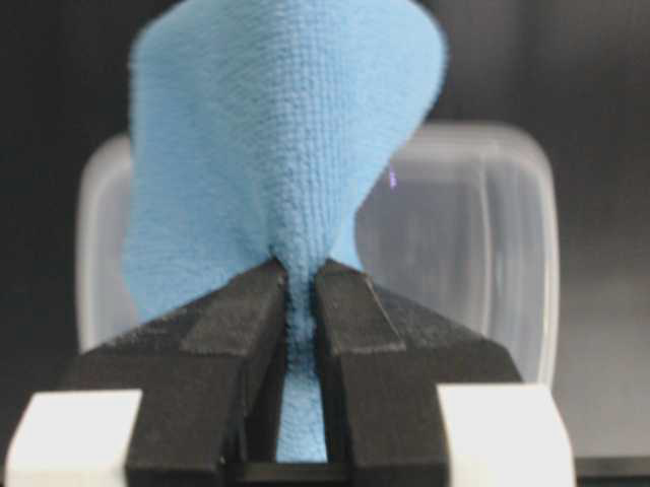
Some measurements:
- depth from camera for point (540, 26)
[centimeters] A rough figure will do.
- 32cm or so.
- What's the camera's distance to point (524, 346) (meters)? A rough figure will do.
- 0.33m from the camera.
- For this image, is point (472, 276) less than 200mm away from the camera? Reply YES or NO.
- NO
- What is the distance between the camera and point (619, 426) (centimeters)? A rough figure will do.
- 34cm or so.
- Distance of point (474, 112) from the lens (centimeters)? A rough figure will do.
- It's roughly 32cm from the lens.
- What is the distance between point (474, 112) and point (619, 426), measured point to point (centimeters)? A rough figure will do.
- Roughly 19cm in a straight line.
